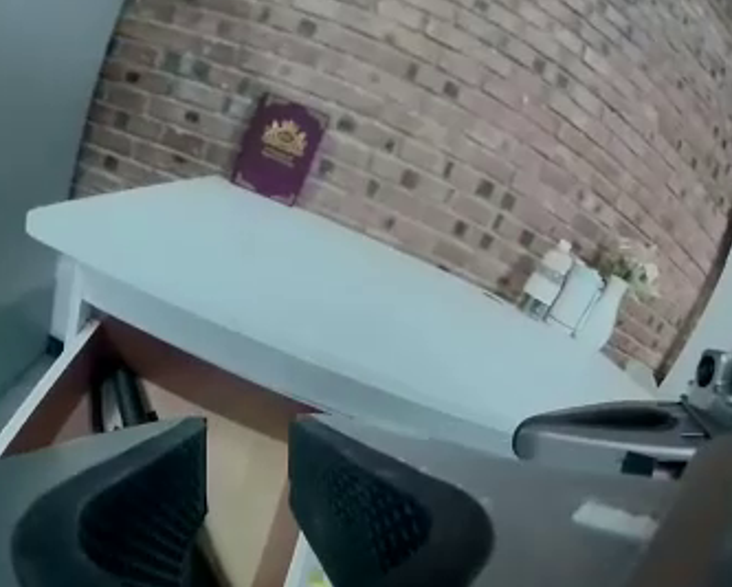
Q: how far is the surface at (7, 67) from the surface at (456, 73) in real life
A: 36.5 inches
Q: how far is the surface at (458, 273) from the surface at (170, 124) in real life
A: 32.7 inches
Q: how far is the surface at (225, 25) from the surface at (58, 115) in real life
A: 17.3 inches
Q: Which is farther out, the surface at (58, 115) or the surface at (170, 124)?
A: The surface at (170, 124)
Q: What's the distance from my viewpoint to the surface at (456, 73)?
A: 28.4 inches
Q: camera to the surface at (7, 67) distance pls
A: 9.7 inches
